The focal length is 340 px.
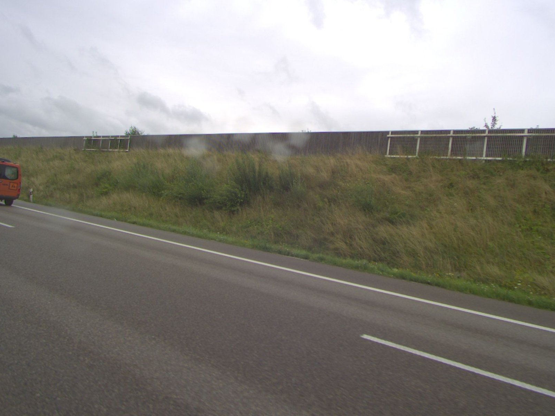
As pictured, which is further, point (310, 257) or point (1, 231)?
point (310, 257)

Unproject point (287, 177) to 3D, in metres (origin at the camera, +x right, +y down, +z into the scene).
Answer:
(0.64, -1.96, 22.87)

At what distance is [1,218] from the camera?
44.4 feet

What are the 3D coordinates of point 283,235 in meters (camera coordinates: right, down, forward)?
(0.33, 1.41, 18.29)

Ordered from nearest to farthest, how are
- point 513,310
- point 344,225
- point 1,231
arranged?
point 513,310, point 1,231, point 344,225

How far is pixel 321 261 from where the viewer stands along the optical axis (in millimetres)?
13480

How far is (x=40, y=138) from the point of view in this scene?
5671 centimetres

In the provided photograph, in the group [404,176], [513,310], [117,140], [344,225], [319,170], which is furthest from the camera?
[117,140]

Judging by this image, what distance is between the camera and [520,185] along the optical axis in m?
16.6

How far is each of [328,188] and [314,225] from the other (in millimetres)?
3596

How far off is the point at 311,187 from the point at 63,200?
23.1 meters

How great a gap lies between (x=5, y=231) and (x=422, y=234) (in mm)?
15777

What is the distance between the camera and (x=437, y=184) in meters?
19.2

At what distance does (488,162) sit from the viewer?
20074 mm

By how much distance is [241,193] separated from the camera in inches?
888

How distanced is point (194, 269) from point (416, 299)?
17.4 feet

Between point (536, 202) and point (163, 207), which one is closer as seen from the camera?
point (536, 202)

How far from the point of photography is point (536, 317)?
25.0 ft

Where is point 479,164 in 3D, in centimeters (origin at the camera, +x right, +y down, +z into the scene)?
(1205, -251, 1987)

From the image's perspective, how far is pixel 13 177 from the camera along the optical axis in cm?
1905

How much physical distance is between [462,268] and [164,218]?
18.1 metres

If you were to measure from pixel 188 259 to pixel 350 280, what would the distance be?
4.52m

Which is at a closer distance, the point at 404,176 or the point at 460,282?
the point at 460,282
